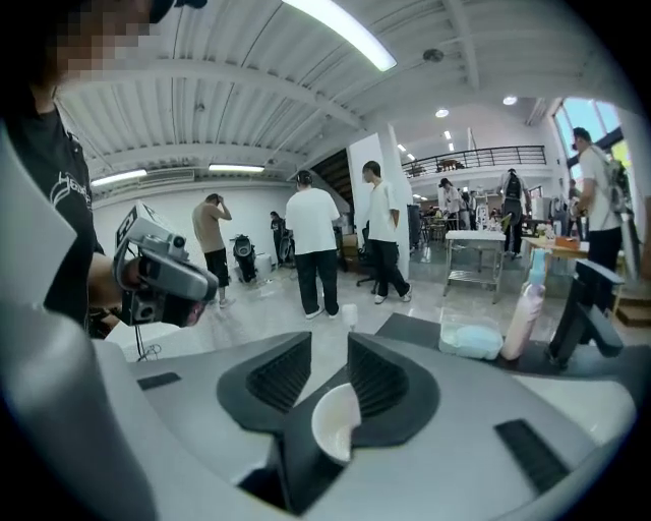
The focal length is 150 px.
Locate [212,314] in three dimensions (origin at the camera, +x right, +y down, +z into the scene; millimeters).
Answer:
(-1727, 847, 1921)

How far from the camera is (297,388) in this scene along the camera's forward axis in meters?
0.08

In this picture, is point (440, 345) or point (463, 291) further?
point (463, 291)

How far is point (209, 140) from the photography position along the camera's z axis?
69.76 inches

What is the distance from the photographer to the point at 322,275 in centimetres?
147.4

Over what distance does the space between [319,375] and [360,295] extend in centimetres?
121.9

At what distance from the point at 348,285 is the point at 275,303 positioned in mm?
1157

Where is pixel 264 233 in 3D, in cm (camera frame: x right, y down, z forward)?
(-164.4, -67.1, 388.7)

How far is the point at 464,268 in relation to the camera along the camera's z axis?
1807 mm

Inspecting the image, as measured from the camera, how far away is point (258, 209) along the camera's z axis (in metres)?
3.72

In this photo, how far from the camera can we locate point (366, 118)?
6.289ft

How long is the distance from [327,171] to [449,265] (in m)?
3.37

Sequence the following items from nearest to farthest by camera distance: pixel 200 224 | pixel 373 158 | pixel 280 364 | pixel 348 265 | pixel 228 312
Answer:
pixel 280 364, pixel 200 224, pixel 228 312, pixel 373 158, pixel 348 265

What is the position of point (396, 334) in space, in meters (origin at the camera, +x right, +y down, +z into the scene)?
(0.155, 0.170, 0.307)

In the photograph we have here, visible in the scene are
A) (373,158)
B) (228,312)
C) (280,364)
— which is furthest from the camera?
(373,158)

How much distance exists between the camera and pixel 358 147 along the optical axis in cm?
243.9

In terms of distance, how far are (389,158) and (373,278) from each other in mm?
1847

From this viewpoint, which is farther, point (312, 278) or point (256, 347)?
point (312, 278)

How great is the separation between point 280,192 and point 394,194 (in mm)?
3402

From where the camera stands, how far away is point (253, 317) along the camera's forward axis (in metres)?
1.81

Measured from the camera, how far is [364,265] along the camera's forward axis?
222.3 centimetres

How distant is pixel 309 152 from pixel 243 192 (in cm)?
193.0

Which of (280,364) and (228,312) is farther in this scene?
(228,312)
